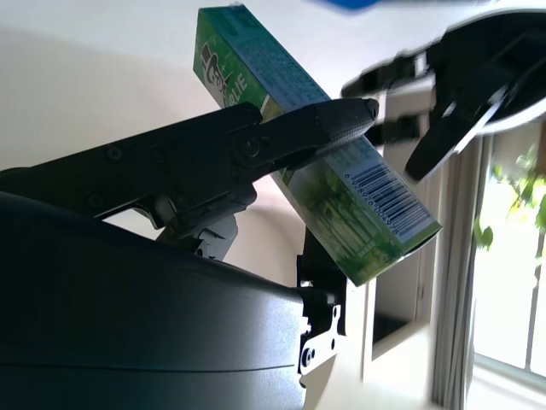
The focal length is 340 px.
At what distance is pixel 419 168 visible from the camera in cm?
26.5

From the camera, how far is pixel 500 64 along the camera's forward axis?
0.760 ft

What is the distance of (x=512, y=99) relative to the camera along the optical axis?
0.791ft
